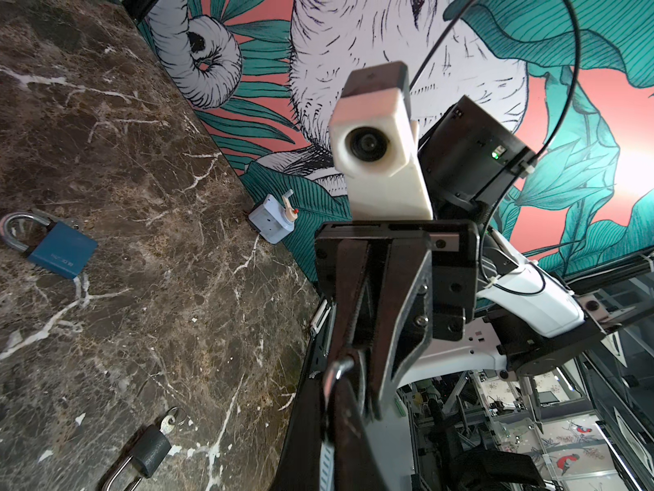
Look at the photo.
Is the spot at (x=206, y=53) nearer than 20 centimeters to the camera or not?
No.
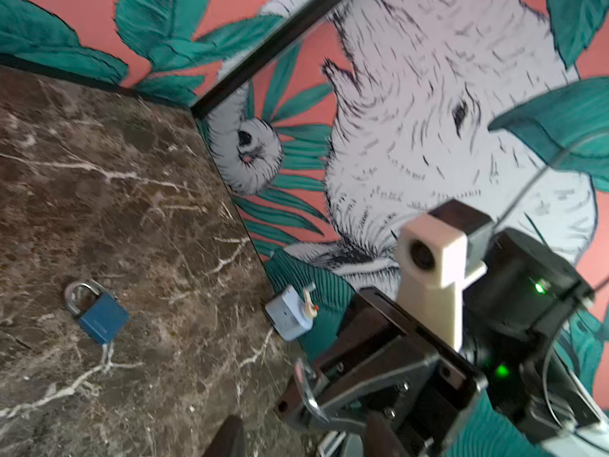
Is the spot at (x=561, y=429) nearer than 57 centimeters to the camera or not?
Yes.
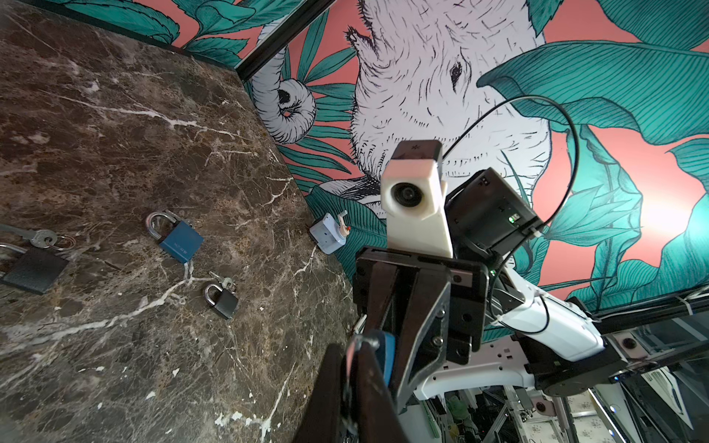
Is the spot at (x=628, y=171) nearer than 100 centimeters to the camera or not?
Yes.
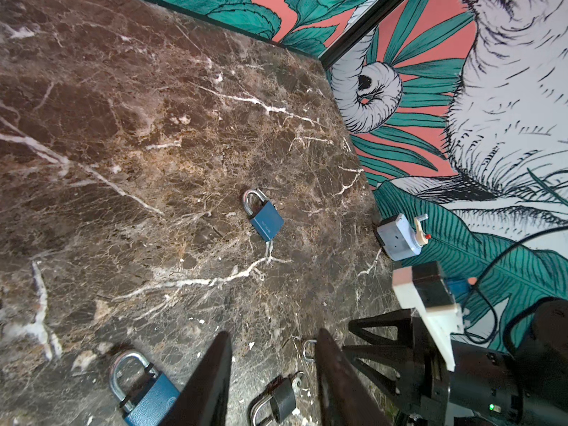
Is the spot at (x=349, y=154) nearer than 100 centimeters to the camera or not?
Yes.
